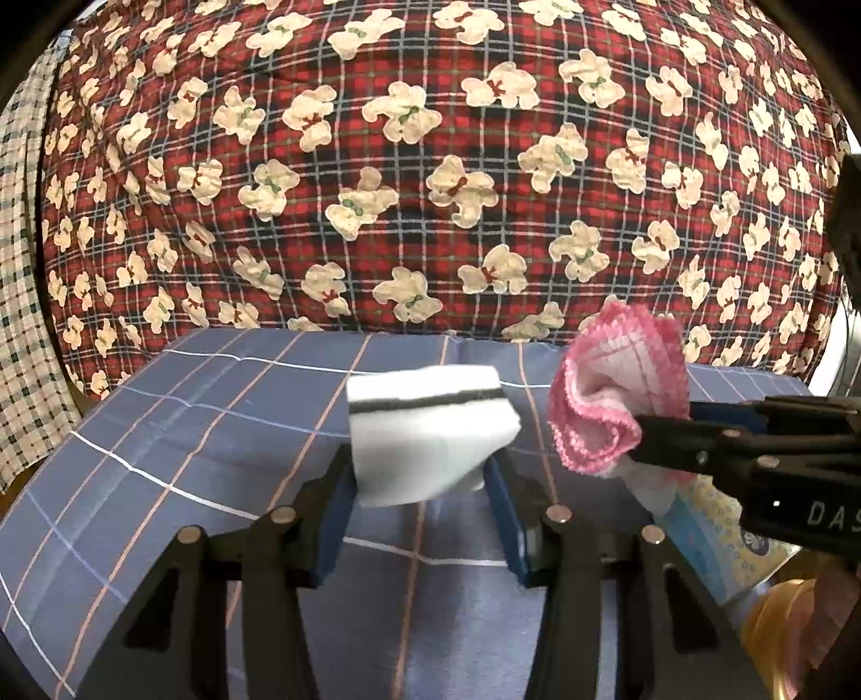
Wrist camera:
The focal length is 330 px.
the sponge measured width:
52 millimeters
estimated 3D distance, the blue checked sheet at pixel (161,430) to the sponge at pixel (431,430):
265 millimeters
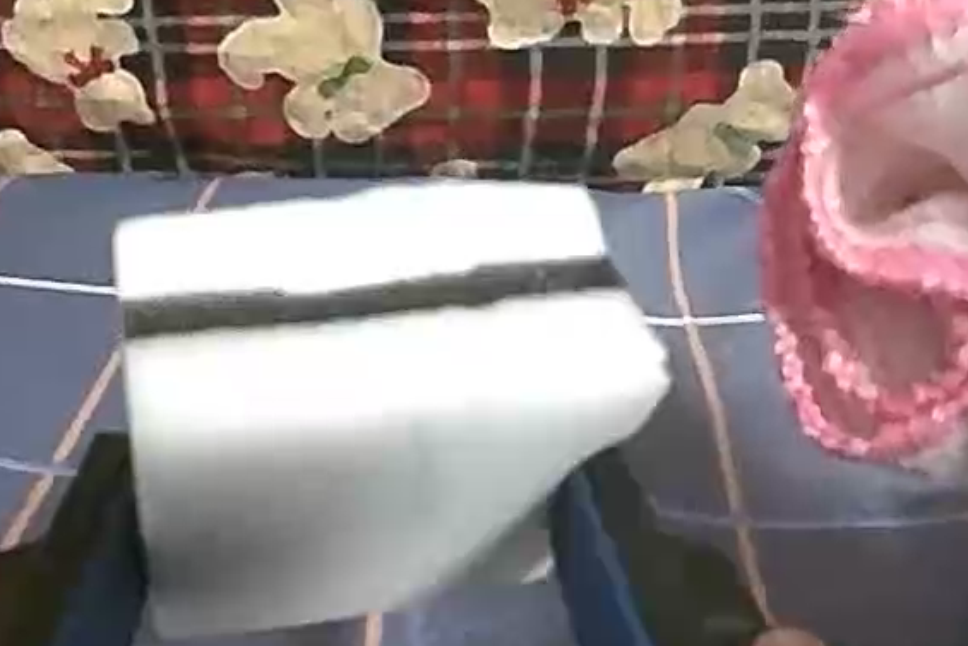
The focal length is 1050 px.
the white sponge measured width:
51 millimeters
